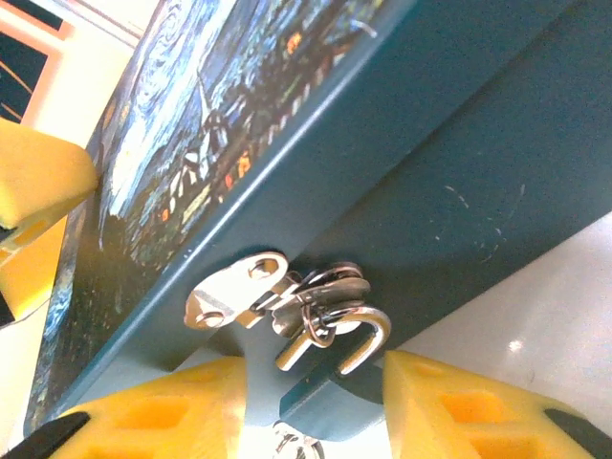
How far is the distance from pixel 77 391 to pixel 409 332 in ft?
0.257

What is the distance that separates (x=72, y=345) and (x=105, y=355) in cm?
2.6

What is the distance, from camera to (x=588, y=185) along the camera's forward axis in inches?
2.74

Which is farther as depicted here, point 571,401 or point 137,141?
point 137,141

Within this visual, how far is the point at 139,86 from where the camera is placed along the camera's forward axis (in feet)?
0.392

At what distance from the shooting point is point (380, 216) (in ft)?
0.214

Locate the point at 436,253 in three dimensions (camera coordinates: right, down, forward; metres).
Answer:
(0.026, 0.004, 0.076)

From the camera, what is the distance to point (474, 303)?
0.314 feet

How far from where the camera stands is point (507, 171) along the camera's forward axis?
0.063 metres

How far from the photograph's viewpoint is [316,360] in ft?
0.314

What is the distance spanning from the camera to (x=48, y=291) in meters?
0.194

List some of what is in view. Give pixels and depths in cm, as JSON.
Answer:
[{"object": "silvery hasp", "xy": [228, 292], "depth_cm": 6.3}, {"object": "padlock", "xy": [377, 322], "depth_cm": 7.9}]

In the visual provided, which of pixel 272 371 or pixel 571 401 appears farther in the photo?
pixel 272 371

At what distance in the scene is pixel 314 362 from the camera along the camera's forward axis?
0.097 m

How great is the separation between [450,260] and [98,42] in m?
0.725

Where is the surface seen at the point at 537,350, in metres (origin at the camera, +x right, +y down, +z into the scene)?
(0.051, 0.026, 0.083)

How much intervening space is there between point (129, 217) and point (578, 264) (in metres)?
0.101

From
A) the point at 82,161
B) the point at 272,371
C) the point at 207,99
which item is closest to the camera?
the point at 207,99
